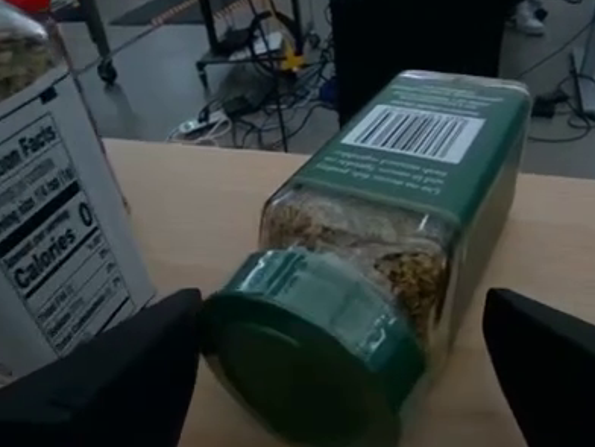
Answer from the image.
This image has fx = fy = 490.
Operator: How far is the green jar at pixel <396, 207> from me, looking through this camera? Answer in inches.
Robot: 4.0 in.
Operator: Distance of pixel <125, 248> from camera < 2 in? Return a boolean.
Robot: False
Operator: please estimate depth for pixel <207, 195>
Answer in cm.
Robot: 18.6 cm.
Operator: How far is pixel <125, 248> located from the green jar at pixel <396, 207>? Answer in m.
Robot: 0.067 m.
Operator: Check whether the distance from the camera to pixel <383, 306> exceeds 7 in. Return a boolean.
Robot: False
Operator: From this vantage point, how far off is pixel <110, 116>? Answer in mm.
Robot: 2530 mm.
